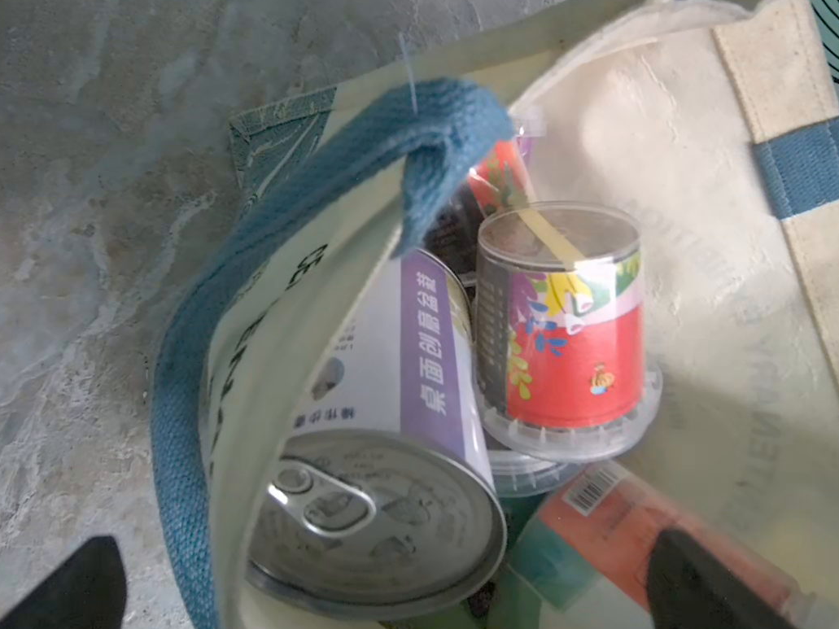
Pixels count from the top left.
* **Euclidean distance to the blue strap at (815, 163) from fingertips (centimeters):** 28.6
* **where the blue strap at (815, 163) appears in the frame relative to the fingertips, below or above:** above
